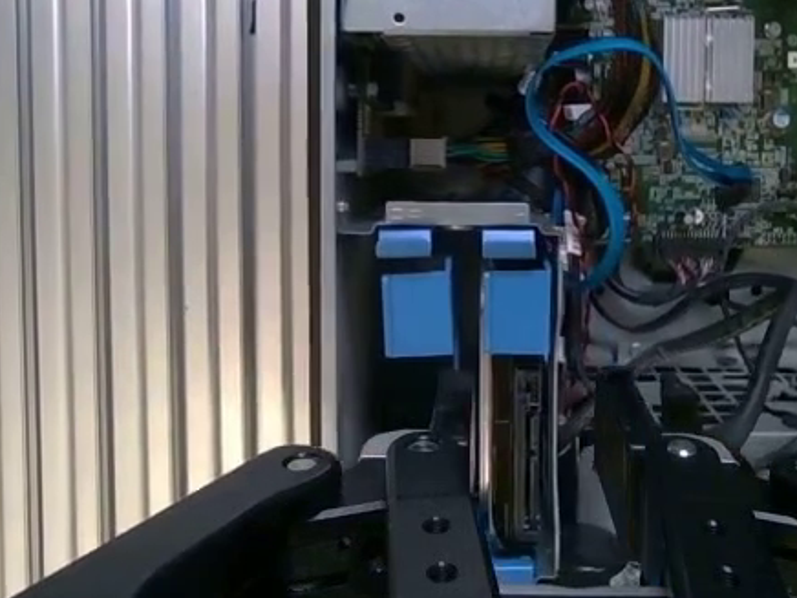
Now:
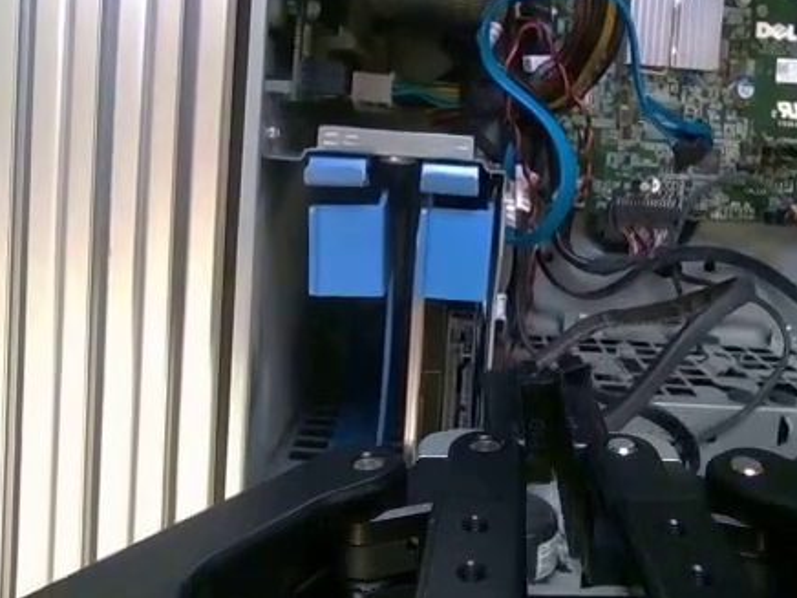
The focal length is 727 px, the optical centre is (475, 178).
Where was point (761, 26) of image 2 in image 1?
[792, 56]
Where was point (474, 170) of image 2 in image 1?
[530, 234]
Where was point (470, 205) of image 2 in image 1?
[529, 266]
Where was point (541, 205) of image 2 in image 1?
[592, 249]
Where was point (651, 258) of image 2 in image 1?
[699, 287]
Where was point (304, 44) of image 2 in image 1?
[365, 123]
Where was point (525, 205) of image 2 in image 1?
[576, 249]
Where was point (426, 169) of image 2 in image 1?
[487, 236]
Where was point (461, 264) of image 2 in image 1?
[524, 319]
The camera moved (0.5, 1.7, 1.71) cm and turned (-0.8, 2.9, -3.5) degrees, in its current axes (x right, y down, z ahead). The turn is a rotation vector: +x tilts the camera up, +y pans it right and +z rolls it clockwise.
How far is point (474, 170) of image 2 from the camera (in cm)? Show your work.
In image 1: (530, 234)
Lens distortion: small
With the camera's turn undone = (530, 234) rotated by (0.8, -2.9, 3.5) degrees = (490, 226)
Parallax in y = 226 - 170 = 56 px
Pixels from centre = 226 - 178 = 48 px
Depth = (focal length * move down - pixels from centre * move ahead) / parallax = (727 * 1.7 - 48 * 1.71) / 56 = (1235.9 - 82.08) / 56 = 1153.82 / 56 = 20.6 cm
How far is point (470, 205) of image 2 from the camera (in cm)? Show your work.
In image 1: (529, 266)
Lens distortion: small
With the camera's turn undone = (529, 266) rotated by (0.8, -2.9, 3.5) degrees = (487, 258)
Parallax in y = 258 - 205 = 53 px
Pixels from centre = 258 - 178 = 80 px
Depth = (focal length * move down - pixels from centre * move ahead) / parallax = (727 * 1.7 - 80 * 1.71) / 53 = (1235.9 - 136.8) / 53 = 1099.1 / 53 = 20.7 cm
